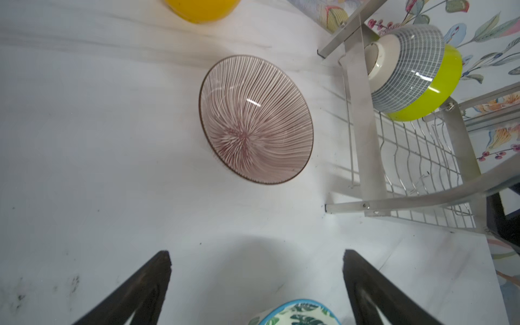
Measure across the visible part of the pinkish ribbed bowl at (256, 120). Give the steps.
Real size ≈ 11.3 cm
Edges: (221, 59), (290, 180)
Size in the image = √((290 − 221)² + (180 − 59)²) = 139 px
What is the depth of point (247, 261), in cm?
18.2
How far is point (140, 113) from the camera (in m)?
0.170
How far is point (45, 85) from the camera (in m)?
0.143
